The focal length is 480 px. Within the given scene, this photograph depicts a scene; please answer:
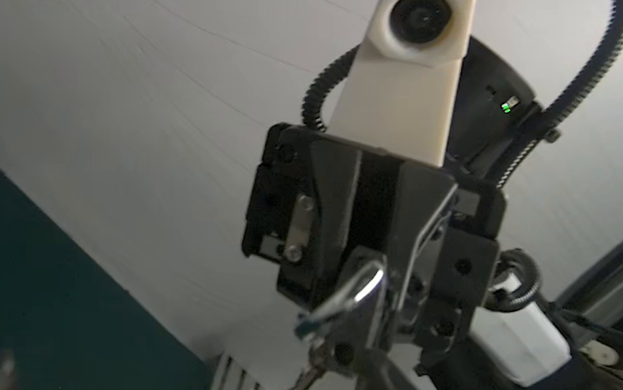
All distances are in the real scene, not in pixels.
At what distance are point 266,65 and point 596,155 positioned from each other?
44.1 cm

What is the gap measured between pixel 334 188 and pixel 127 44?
2.146 ft

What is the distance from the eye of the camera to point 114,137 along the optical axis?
77.3 centimetres

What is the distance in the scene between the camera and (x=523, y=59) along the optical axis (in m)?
0.706

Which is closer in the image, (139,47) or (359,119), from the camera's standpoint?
(359,119)

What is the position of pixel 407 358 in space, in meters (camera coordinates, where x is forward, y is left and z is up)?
(0.605, -0.093, -0.160)

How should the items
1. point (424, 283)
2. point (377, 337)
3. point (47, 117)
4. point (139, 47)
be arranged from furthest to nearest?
1. point (47, 117)
2. point (139, 47)
3. point (424, 283)
4. point (377, 337)

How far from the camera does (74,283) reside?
27.97 inches

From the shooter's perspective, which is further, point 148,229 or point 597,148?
point 148,229

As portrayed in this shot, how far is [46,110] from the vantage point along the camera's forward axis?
766mm

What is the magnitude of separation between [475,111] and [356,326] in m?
0.178

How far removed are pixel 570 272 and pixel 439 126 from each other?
2.150 ft

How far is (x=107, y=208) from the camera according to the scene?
81.5cm

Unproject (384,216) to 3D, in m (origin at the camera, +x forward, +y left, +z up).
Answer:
(0.212, -0.027, -0.007)

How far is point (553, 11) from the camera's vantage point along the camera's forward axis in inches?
26.98

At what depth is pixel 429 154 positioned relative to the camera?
21.8 cm

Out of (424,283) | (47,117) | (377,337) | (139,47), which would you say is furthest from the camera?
(47,117)

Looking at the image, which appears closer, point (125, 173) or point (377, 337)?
point (377, 337)

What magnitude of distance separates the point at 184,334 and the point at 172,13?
0.523 meters

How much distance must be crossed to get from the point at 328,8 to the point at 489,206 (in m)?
0.530

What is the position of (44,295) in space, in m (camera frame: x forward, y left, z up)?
(0.653, 0.383, -0.140)

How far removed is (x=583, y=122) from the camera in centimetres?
72.8

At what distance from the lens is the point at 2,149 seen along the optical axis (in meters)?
0.795
